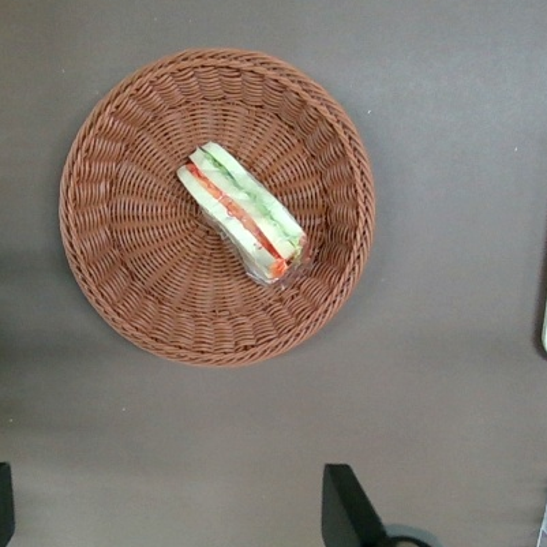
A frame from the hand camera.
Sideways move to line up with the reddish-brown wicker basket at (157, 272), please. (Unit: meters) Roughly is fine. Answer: 0.04 m left.
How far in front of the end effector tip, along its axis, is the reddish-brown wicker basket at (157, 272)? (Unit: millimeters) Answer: 396 mm.
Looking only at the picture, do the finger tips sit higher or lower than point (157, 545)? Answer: Higher.
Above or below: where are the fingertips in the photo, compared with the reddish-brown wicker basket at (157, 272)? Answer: Below.
